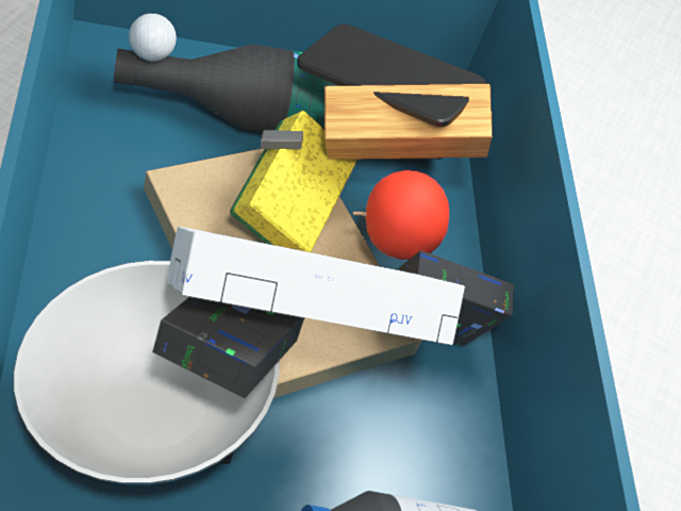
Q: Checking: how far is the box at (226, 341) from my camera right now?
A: ~65.9 centimetres
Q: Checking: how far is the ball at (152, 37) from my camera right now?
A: ~90.5 centimetres
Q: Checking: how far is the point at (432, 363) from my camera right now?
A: ~87.6 centimetres
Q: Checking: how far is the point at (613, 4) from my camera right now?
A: ~124.8 centimetres
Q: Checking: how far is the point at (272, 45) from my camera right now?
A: ~104.7 centimetres
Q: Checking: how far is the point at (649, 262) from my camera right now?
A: ~100.9 centimetres
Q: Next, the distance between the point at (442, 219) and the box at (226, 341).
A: ~22.9 centimetres
